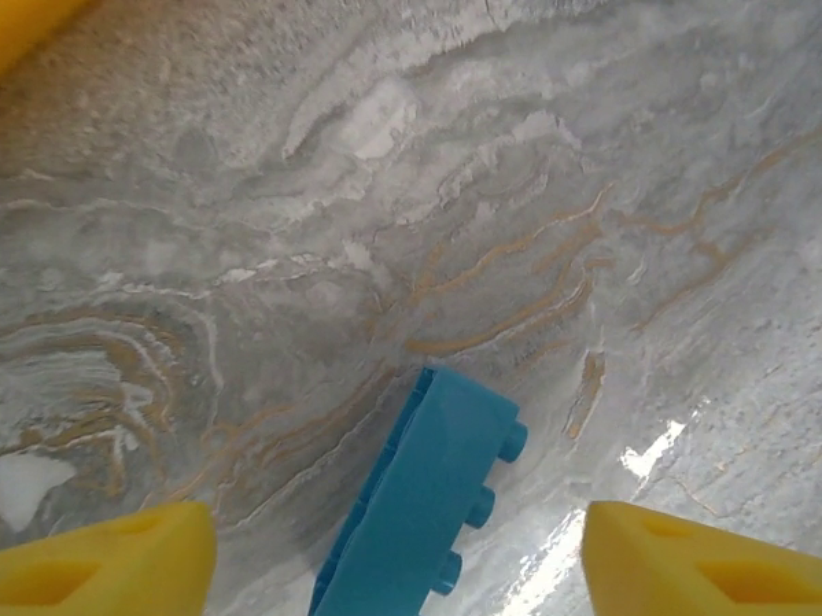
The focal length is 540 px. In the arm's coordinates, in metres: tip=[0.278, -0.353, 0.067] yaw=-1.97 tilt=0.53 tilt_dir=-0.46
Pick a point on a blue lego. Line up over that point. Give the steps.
Blue lego: at (424, 490)
Spot straight below the gripper: (394, 508)
Error right in the picture ≈ 0.006 m
Error up in the picture ≈ 0.004 m
Picture right, in the arm's axes = (cos(yaw), sin(yaw)) = (cos(-1.97), sin(-1.97)) = (-0.389, -0.921)
Picture up, in the arm's axes = (-sin(yaw), cos(yaw)) = (0.921, -0.389)
Move = error right · picture right + error up · picture up = 0.006 · (-0.389, -0.921) + 0.004 · (0.921, -0.389) = (0.001, -0.007) m
Target = tip + move = (0.278, -0.353) + (0.001, -0.007) = (0.279, -0.360) m
Length of the move = √(0.001² + (-0.007)²) = 0.007 m
Lined up to begin with (within 0.02 m)? 0.007 < 0.02, so yes
